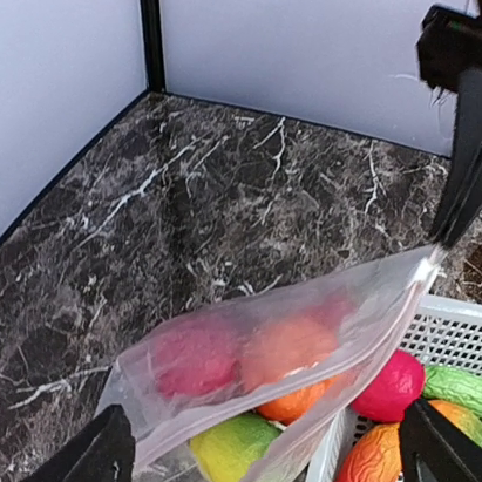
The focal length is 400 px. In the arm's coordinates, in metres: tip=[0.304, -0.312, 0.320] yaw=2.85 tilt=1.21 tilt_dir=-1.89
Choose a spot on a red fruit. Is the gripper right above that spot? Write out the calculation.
Red fruit: pixel (398, 386)
Going straight down, the gripper lands: below the picture
Error right in the picture ≈ 0.133 m
Error up in the picture ≈ 0.094 m
Picture right, in the arm's axes = (cos(yaw), sin(yaw)) = (cos(2.85), sin(2.85)) = (-0.958, 0.287)
Picture up, in the arm's axes = (-sin(yaw), cos(yaw)) = (-0.287, -0.958)
Move = error right × picture right + error up × picture up = 0.133 × (-0.958, 0.287) + 0.094 × (-0.287, -0.958) = (-0.154, -0.052) m
New position = tip + move = (0.304, -0.312) + (-0.154, -0.052) = (0.150, -0.364) m
Distance to move = √((-0.154)² + (-0.052)²) = 0.163 m
Lined up (within 0.02 m)? 0.163 ≥ 0.02, so no
